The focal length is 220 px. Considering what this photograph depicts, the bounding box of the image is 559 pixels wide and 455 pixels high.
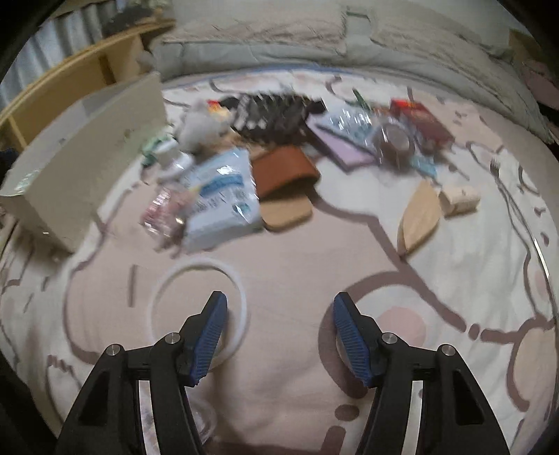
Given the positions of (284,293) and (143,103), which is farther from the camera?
(143,103)

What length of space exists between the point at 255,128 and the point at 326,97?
8.14 inches

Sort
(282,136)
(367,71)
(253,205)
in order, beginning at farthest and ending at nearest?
(367,71), (282,136), (253,205)

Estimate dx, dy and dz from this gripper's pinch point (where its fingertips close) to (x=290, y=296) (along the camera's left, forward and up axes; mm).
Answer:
(-5, 6, 1)

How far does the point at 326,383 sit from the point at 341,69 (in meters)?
0.771

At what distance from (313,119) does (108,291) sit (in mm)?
279

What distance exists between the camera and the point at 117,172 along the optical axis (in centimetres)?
23.5

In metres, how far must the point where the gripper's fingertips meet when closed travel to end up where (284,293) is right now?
0.007

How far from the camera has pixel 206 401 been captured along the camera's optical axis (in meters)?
0.098

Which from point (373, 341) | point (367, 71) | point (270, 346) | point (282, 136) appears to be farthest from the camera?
point (367, 71)

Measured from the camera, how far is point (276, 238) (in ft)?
0.524

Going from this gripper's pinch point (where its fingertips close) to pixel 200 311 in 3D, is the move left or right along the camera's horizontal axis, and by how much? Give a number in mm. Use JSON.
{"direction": "left", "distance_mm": 55}

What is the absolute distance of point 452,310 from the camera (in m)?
0.116

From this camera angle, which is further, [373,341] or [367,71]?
[367,71]

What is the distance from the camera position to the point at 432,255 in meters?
0.142

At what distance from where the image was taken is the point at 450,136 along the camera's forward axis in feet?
0.593

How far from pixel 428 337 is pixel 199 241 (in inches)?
7.14

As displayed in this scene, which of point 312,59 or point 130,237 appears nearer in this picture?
point 130,237

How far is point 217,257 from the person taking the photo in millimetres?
155

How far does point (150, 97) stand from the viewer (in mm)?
250

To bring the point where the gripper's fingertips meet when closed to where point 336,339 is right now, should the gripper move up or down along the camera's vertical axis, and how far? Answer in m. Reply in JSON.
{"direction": "down", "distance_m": 0.023}

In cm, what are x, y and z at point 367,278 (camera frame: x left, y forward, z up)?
(-5.9, 13.8, -2.5)

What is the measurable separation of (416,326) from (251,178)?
169 mm

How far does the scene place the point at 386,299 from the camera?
12.9cm

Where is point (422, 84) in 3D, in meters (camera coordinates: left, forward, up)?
(-0.475, 0.461, 0.525)

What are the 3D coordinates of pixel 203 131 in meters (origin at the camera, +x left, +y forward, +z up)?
(0.081, 0.194, 0.114)

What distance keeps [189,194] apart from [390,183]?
7.41 inches
